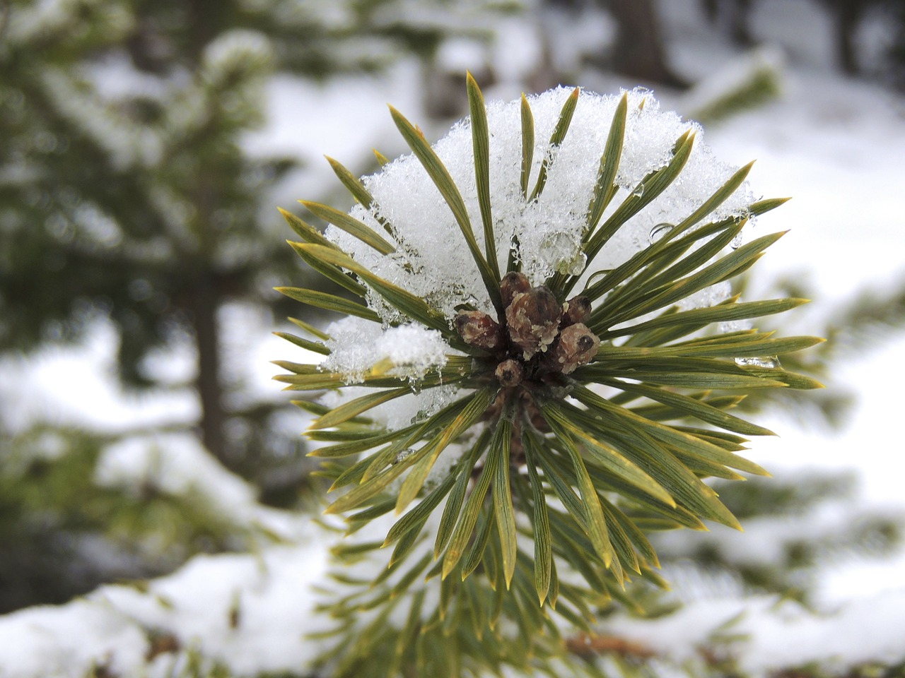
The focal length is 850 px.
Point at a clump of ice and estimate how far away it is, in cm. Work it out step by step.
Location: (539, 218)
Opposite edges: (340, 247), (706, 149)
Size in pixels = √((706 − 340)² + (247 − 149)²) = 379 px
Physical size ≈ 4.7 cm
Distance from the camera = focal length × physical size ÷ size in pixels = 850 × 4.7 ÷ 379 = 10.5 cm
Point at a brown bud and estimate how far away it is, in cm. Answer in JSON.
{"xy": [533, 320], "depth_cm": 10.1}
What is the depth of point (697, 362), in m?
0.101
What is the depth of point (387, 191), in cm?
10.5
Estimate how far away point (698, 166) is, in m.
0.106
